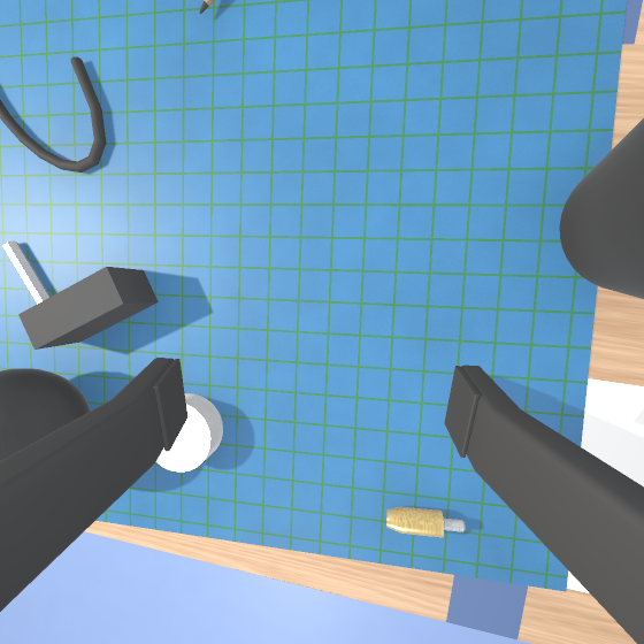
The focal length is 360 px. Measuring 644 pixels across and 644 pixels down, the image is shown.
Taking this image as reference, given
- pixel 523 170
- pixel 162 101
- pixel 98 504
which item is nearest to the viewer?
pixel 98 504

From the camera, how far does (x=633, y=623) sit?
66 millimetres

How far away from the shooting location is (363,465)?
0.647 feet

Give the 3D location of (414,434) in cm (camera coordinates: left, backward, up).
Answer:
(-4.9, -19.2, -5.9)

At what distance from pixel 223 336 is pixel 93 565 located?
1.205 metres

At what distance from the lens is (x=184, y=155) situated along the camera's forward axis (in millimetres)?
200

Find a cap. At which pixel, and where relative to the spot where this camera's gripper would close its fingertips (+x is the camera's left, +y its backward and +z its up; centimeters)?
(194, 436), offset (6.7, -7.6, -3.9)

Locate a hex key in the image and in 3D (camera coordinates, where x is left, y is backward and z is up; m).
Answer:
(27, 271), at (0.174, -0.214, 0.030)

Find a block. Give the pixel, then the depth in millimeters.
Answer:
[87, 307], 184 millimeters

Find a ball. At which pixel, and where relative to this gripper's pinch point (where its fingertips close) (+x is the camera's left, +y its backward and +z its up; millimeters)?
(35,407), offset (136, -55, -18)

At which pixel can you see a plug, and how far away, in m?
(421, 522), 0.183 m

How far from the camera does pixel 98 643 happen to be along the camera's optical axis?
1.033 meters

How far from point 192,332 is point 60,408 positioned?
0.073 m

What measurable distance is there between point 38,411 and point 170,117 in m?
0.166

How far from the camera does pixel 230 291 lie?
0.202 meters

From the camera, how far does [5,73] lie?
21.3cm

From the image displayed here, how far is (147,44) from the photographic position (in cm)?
19.8

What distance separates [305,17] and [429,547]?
0.933 feet

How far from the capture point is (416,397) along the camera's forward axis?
19.0cm

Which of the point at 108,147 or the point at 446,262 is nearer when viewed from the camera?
the point at 446,262

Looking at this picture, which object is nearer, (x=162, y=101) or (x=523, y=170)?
(x=523, y=170)

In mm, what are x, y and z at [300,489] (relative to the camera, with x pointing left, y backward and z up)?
(12, -204, -94)
